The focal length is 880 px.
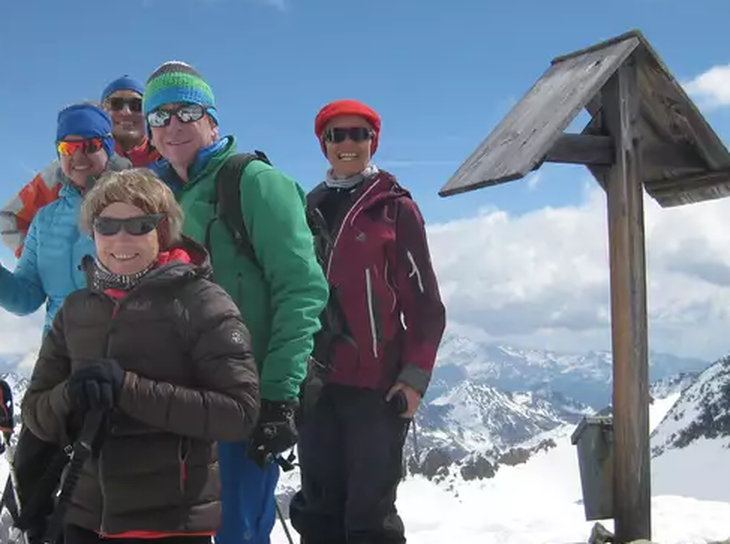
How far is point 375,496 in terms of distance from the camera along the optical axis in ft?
18.9

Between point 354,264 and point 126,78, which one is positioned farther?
point 126,78

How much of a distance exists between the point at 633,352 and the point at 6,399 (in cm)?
414

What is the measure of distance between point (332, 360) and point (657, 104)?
10.3 feet

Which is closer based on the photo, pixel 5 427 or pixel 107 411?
pixel 107 411

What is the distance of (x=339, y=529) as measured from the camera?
6.19 m

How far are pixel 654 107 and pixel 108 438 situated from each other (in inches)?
188

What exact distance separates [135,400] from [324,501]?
2638 millimetres

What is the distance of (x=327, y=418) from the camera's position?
20.0ft

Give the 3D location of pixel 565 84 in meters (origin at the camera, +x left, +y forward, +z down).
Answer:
(-1.45, 6.46, -1.35)

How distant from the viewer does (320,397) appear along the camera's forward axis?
6046mm

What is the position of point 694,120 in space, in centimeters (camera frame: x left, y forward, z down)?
(-246, 668, -113)

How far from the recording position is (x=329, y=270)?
6045 mm

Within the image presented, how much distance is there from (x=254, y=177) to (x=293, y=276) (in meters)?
0.60

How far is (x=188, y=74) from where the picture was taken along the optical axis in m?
4.94

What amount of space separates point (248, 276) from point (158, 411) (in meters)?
1.17

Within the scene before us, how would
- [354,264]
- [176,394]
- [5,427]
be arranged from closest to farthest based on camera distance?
[176,394], [5,427], [354,264]

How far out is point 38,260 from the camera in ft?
19.1

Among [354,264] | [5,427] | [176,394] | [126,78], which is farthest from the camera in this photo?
[126,78]

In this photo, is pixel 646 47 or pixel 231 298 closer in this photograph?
pixel 231 298

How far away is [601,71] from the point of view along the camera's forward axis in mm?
6136

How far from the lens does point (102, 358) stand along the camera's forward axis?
3917mm

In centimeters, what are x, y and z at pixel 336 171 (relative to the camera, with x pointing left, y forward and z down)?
(21, 633, -72)
